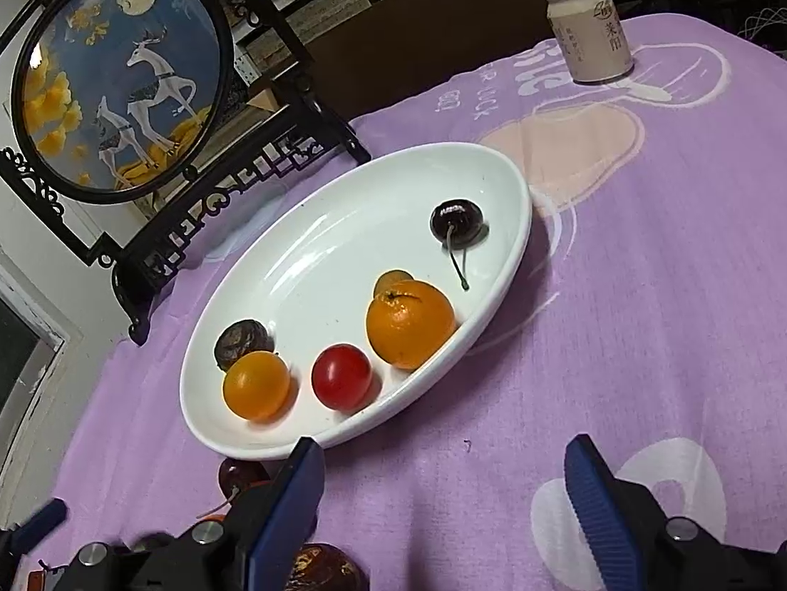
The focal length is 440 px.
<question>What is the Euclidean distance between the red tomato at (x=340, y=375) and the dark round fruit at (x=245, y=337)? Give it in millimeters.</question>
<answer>111</answer>
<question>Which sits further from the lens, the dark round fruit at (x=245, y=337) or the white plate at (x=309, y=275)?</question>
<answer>white plate</answer>
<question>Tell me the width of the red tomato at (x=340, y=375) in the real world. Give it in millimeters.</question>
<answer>28</answer>
